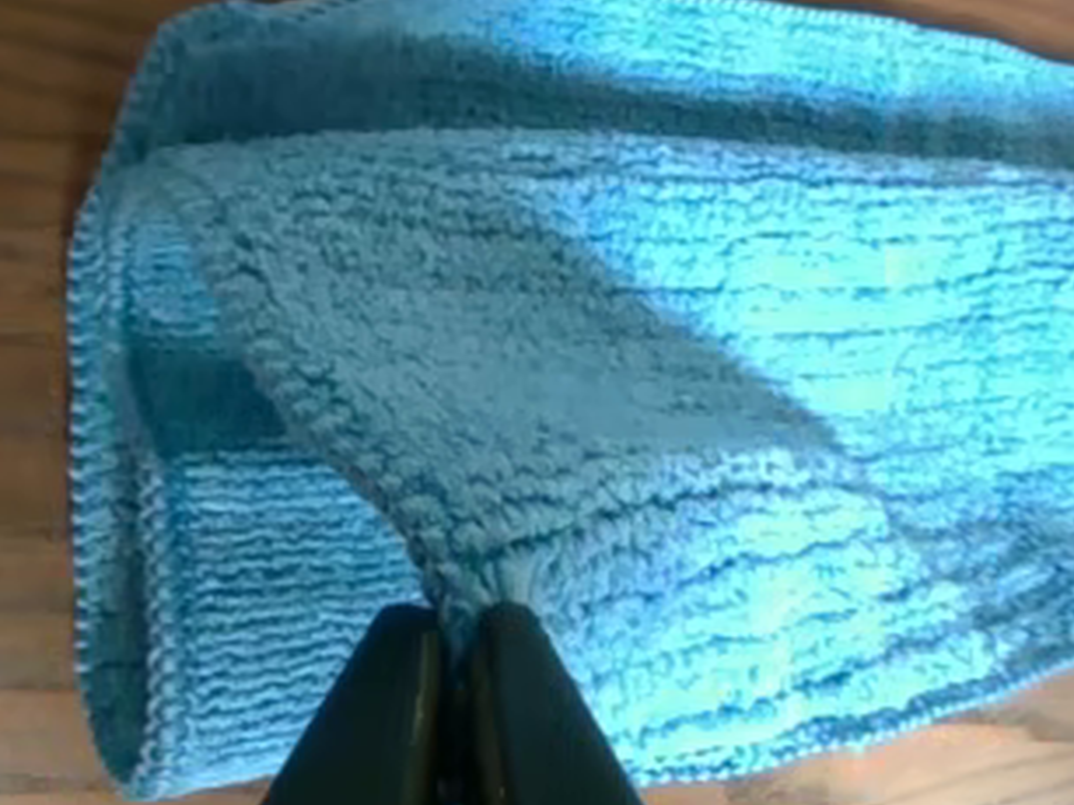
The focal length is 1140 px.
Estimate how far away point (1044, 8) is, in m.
0.249
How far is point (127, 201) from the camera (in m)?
0.134
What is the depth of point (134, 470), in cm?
13.5
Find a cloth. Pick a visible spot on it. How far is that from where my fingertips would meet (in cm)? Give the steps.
Where the fingertips would meet: at (437, 659), depth ≈ 9.5 cm
Cloth: at (806, 341), depth ≈ 18.3 cm
Ahead = object depth - fingertip depth = 18.3 - 9.5 = 8.8 cm
Right of the fingertips ≈ 5.8 cm
Down from the fingertips ≈ -2.0 cm
Distance = √(ahead² + right² + down²) = √(8.8² + 5.8² + (-2.0)²) = 10.7 cm
